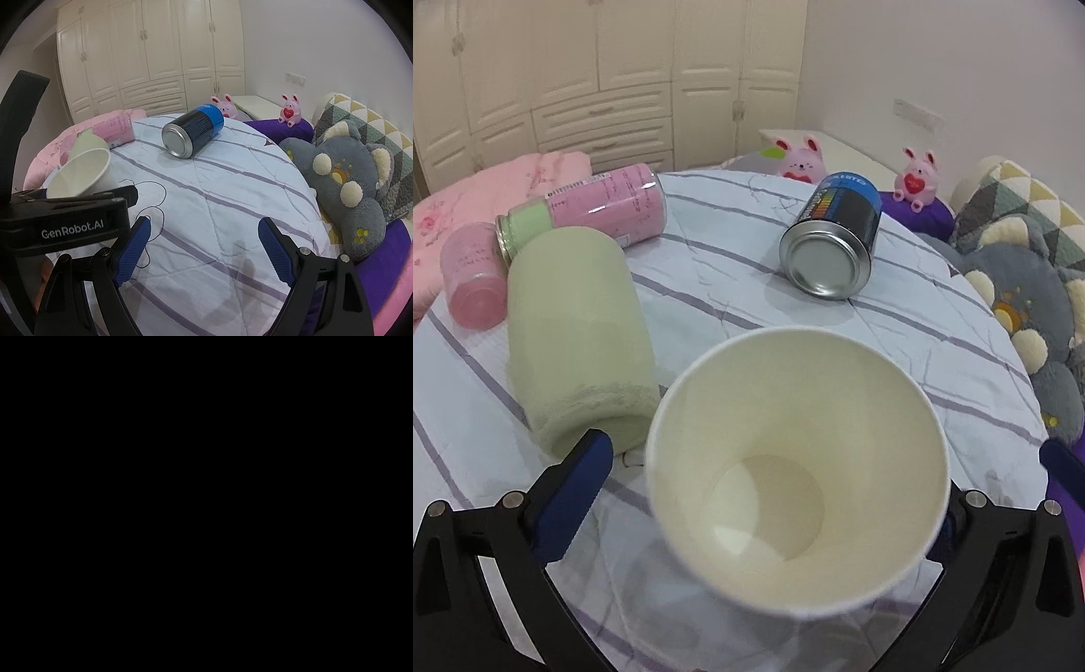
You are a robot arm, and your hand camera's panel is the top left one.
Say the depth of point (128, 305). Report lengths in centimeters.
9.4 centimeters
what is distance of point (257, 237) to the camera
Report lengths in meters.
0.142 meters
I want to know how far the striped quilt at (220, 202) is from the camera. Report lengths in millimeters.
182 millimeters
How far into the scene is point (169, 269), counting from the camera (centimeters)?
12.5 centimeters
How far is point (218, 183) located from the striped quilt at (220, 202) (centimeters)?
3.2 centimeters
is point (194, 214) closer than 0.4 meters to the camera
yes
